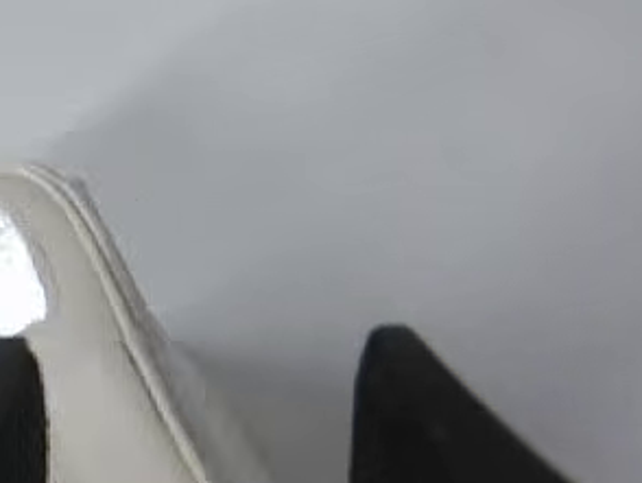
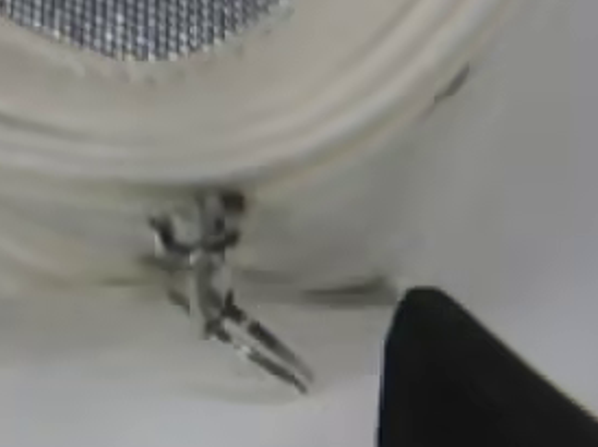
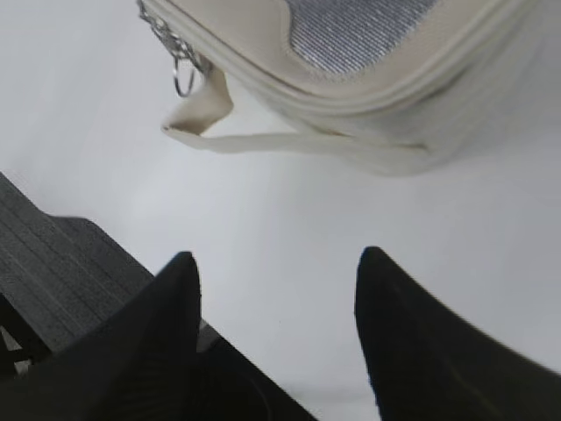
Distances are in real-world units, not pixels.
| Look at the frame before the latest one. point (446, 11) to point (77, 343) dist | 4.9 inches |
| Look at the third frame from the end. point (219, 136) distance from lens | 17.3 inches |
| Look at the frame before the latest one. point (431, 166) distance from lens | 8.9 inches |
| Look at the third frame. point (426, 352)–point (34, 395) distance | 2.3 inches |
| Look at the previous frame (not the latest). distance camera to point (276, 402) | 8.3 inches |
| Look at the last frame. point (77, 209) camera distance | 13.6 inches |
